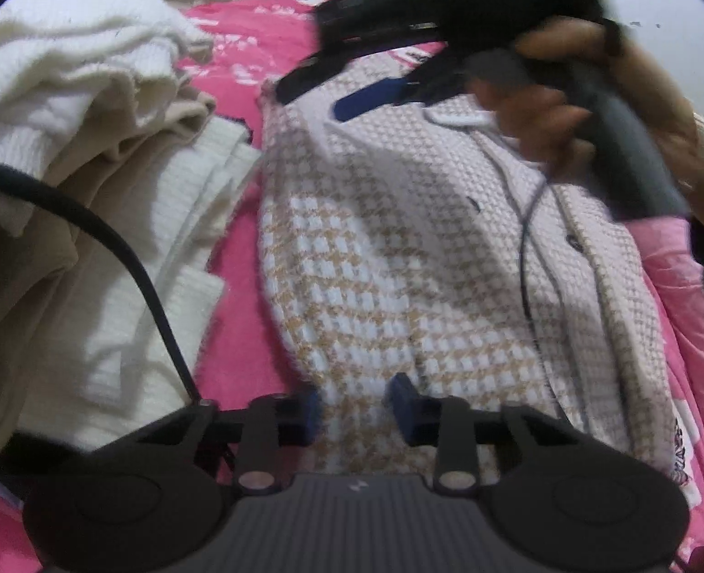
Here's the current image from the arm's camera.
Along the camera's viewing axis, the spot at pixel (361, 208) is 0.192 metres out.
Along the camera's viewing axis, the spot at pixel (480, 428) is 0.086 metres out.
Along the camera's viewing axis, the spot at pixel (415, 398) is 0.108 metres out.
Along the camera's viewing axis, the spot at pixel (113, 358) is 0.092 metres out.
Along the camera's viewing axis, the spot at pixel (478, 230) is 0.227 metres out.
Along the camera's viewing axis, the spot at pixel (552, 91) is 0.120 metres out.
